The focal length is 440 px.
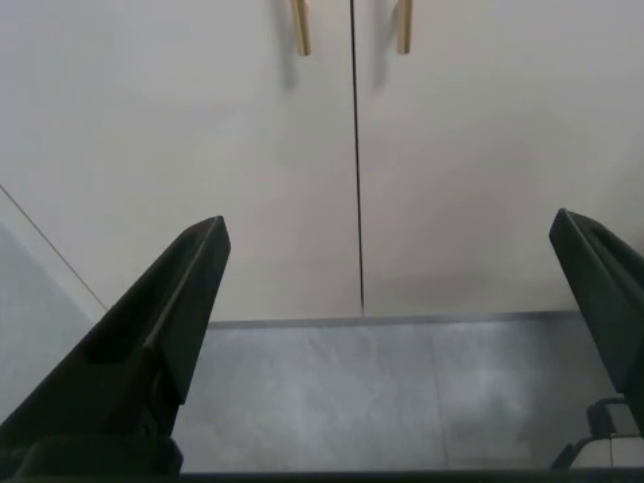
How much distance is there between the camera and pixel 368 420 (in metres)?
0.734

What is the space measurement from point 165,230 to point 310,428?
1.370 ft

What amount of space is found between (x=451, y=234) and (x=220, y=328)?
51.8 cm

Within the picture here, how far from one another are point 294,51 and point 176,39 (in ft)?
0.311

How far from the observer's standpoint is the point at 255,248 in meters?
0.568

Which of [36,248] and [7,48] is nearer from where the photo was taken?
[7,48]

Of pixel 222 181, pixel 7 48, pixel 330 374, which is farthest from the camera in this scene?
pixel 330 374

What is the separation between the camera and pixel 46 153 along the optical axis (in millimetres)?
453

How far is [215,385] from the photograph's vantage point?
0.795 meters

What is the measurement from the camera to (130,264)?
0.595 metres

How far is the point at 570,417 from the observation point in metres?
0.698

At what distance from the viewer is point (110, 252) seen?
0.576 meters

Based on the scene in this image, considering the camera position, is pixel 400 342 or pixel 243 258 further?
pixel 400 342

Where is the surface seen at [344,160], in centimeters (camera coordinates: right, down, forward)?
(2.4, -8.5, 45.6)

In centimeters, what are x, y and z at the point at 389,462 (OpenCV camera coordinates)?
(11.0, 35.7, 68.9)

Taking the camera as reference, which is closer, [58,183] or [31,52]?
[31,52]

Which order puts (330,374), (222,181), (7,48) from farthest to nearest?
(330,374), (222,181), (7,48)

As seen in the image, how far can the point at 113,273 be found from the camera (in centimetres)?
60.8

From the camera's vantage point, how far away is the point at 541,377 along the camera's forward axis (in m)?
0.747

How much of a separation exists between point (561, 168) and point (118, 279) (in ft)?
1.909

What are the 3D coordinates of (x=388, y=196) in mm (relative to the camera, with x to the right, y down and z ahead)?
(77, -52, 495)

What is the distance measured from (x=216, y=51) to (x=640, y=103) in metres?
0.400

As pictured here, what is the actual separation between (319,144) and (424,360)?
1.686ft
